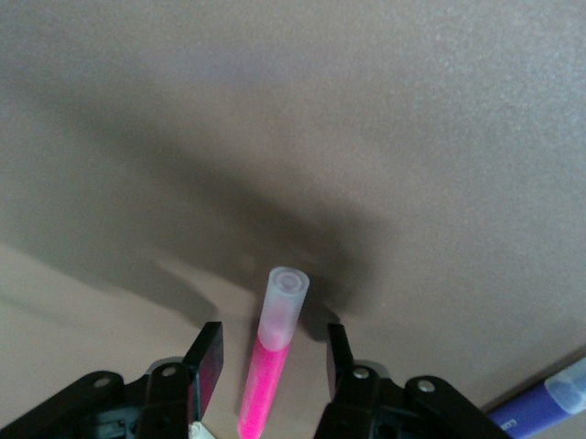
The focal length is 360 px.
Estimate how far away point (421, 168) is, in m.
0.105
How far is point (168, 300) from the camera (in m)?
0.153
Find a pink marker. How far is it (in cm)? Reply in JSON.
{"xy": [268, 371], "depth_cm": 15.7}
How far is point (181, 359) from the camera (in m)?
0.130
